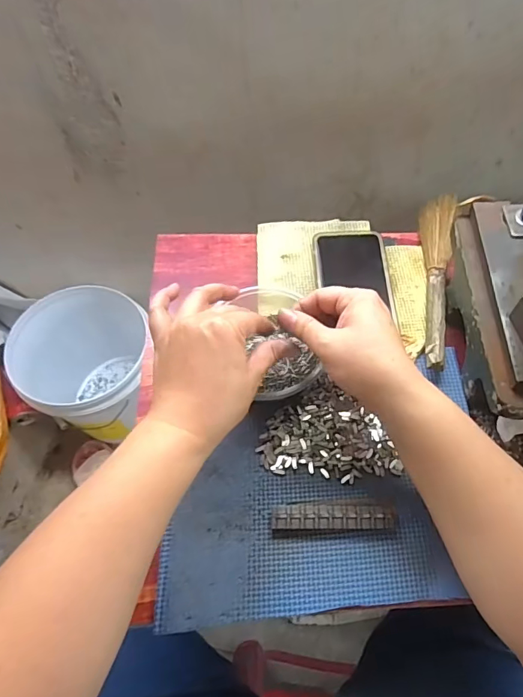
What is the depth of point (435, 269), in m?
0.478
